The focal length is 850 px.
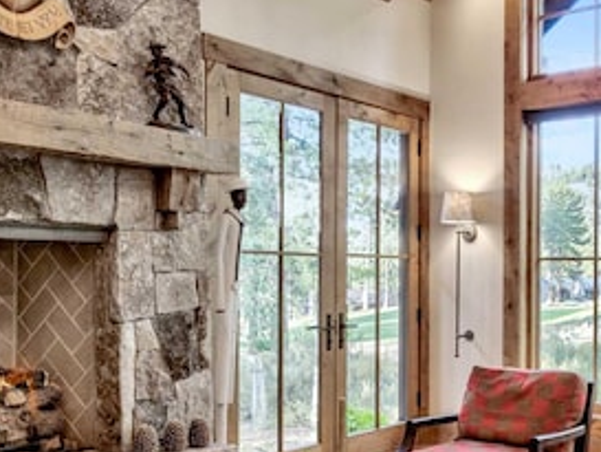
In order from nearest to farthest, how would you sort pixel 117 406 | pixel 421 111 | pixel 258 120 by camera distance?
1. pixel 117 406
2. pixel 258 120
3. pixel 421 111

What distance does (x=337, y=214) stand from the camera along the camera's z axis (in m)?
5.42

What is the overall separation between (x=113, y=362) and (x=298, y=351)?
4.67 ft

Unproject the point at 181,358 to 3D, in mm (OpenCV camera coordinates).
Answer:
(-552, 633, 4217)

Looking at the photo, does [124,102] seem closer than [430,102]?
Yes

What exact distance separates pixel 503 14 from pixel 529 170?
109 cm

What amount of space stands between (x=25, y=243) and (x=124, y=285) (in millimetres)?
634

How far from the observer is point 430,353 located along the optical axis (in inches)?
236

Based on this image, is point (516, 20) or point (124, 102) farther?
point (516, 20)

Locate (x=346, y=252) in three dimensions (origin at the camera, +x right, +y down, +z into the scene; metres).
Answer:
(0.30, 0.17, 5.48)

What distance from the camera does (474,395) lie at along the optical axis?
13.6 ft

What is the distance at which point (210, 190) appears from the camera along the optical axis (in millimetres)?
4558

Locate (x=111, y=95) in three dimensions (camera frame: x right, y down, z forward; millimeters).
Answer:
(-816, -570, 4008)

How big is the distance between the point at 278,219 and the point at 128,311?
1305mm

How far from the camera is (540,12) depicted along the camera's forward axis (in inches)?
223

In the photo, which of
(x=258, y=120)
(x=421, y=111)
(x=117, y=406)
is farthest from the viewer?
(x=421, y=111)

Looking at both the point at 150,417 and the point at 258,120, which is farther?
the point at 258,120

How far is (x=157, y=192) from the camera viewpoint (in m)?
4.14

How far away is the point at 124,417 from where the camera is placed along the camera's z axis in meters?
3.99

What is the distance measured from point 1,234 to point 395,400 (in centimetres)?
303

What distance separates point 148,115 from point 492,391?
6.84 ft

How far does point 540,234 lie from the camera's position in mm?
5598

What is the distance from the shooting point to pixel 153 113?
13.5ft
